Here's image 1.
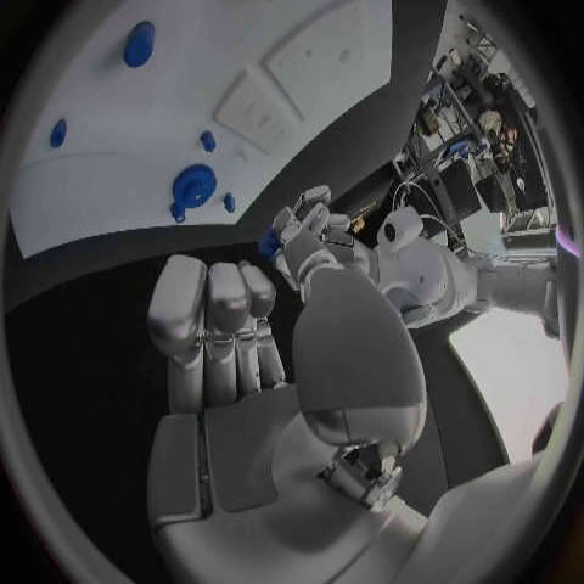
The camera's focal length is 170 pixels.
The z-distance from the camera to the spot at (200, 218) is 253 mm.
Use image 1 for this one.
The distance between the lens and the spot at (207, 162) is 166 mm.
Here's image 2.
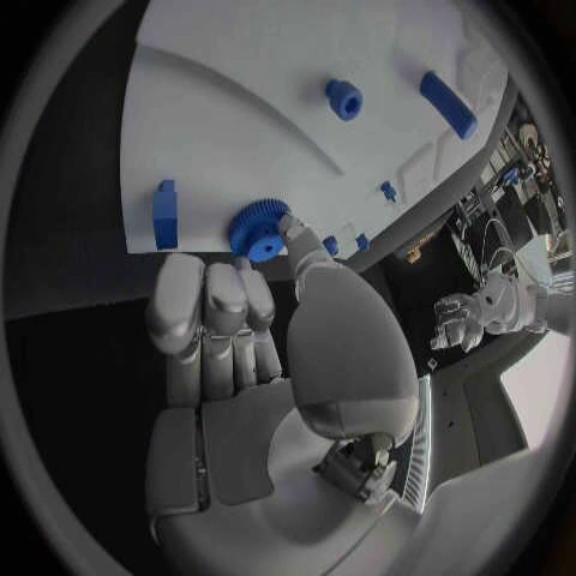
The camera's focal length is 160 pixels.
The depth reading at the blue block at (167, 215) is 63 mm.
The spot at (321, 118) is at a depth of 65 mm.
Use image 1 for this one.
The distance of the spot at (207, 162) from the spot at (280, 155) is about 117 mm.
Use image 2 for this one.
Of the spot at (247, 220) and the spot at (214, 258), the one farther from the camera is the spot at (214, 258).
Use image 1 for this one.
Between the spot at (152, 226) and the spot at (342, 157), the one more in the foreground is the spot at (152, 226).
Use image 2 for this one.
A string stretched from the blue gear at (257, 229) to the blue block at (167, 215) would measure 68 mm.
